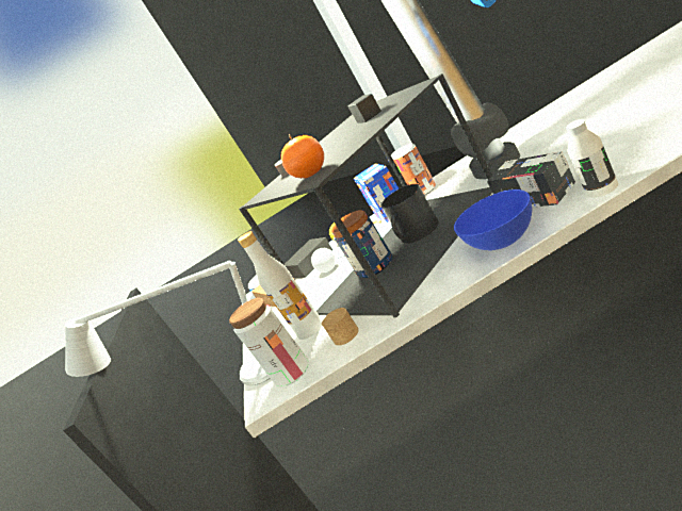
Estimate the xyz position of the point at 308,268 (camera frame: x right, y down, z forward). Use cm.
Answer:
(-7.9, 3.2, 138.1)

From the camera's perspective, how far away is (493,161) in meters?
1.262

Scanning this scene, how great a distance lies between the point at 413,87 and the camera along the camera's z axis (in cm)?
116.0

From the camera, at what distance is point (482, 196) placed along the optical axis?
120.9 centimetres

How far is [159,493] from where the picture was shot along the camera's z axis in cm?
100.3

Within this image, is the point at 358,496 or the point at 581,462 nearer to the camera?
the point at 581,462

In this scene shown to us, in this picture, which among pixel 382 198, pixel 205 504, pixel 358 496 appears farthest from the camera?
pixel 358 496

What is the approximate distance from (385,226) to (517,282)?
4.038 ft

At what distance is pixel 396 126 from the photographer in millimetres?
2313

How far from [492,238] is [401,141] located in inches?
57.22

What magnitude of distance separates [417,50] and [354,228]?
1.409 feet

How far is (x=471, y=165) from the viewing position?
4.307 ft

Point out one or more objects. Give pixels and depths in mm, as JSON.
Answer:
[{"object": "cylinder", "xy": [340, 326], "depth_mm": 995}, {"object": "jar", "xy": [364, 242], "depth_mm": 1132}, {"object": "box", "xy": [535, 178], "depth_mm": 1016}, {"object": "bottle", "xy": [282, 290], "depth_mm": 1065}]

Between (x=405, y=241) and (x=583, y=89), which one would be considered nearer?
(x=405, y=241)

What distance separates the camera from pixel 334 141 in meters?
1.139

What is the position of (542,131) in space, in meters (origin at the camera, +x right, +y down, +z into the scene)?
(0.480, -0.295, 1.353)

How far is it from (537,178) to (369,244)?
0.338 m

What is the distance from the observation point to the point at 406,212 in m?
1.168
